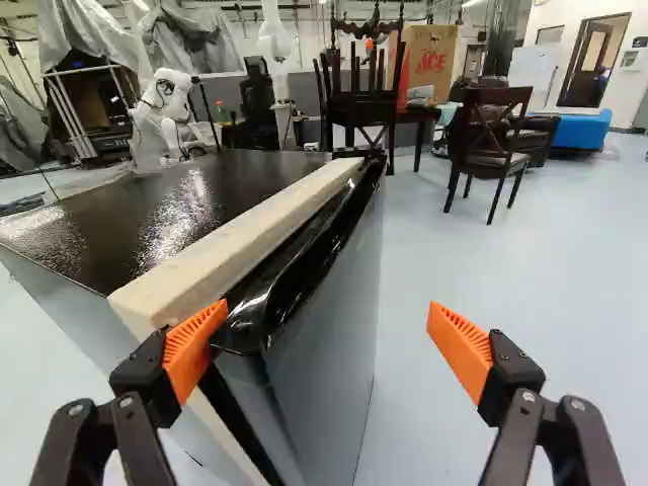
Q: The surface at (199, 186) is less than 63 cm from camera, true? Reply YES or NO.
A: YES.
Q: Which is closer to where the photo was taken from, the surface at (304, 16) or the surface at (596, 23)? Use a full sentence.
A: Between the surface at (304, 16) and the surface at (596, 23), the one closer to the camera is the surface at (596, 23).
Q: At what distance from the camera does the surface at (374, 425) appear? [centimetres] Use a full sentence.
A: The distance between the lens and the surface at (374, 425) is 78 cm.
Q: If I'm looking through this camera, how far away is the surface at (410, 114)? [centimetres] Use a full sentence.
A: From where the picture was taken, the surface at (410, 114) is about 208 cm away.
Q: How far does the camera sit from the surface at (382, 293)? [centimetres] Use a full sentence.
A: The camera sees the surface at (382, 293) at a depth of 129 cm.
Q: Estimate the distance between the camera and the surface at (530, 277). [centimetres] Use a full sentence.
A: The camera sees the surface at (530, 277) at a depth of 132 cm.
